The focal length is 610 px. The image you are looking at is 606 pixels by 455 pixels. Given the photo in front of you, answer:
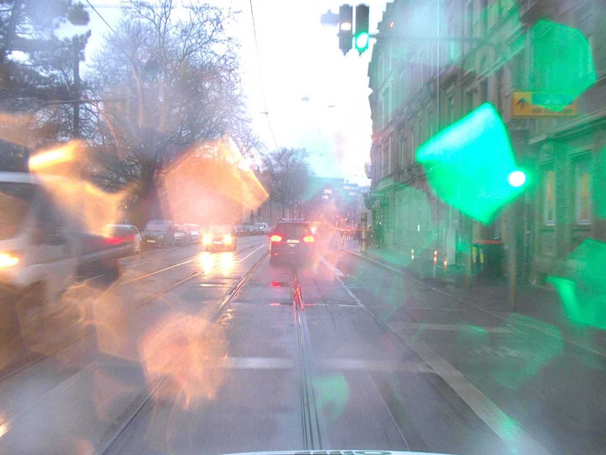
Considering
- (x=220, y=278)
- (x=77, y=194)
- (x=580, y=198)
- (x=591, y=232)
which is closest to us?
(x=77, y=194)

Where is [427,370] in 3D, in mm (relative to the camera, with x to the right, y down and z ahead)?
(1374, 1501, 6724)

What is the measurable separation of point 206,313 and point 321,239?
13.5 m

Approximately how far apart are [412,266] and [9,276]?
501 inches

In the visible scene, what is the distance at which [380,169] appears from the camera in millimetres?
47587

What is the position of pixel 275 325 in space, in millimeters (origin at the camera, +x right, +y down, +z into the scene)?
(-429, 1457, 9544)

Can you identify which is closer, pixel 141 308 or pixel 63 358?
pixel 63 358

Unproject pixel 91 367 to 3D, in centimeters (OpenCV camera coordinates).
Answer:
(-222, 140, 646)

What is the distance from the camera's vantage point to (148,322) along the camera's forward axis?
377 inches

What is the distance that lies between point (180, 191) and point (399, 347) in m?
60.8

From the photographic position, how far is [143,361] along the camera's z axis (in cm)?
688

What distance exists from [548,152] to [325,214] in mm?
9459

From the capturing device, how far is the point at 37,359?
731 cm

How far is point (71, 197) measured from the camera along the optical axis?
9.21 meters

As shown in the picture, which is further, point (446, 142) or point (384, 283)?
point (384, 283)

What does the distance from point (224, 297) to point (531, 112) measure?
7.24 meters

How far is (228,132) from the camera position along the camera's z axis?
182 feet

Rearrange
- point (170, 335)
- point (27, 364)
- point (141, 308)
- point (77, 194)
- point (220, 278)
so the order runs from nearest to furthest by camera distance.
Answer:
point (27, 364)
point (170, 335)
point (77, 194)
point (141, 308)
point (220, 278)

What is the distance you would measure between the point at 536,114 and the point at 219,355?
814 cm

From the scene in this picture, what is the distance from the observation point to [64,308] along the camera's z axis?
28.8ft

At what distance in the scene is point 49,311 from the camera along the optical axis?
8.03 metres

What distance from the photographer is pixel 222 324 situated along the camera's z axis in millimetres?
9519
